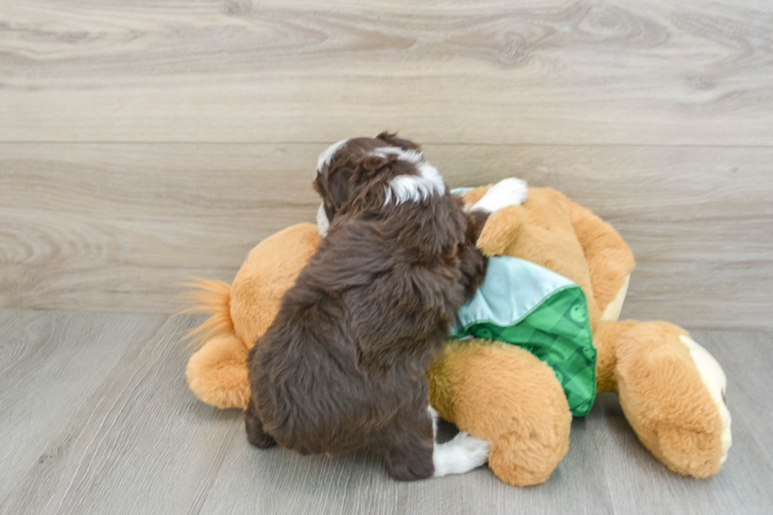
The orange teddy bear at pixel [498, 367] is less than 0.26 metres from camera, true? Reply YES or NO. NO.
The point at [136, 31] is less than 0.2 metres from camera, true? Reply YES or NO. NO.
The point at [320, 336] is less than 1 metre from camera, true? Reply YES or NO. YES.
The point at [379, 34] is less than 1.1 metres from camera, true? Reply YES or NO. YES.
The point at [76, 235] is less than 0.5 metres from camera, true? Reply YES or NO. NO.
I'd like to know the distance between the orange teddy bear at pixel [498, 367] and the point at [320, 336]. About 13.2 centimetres apart.
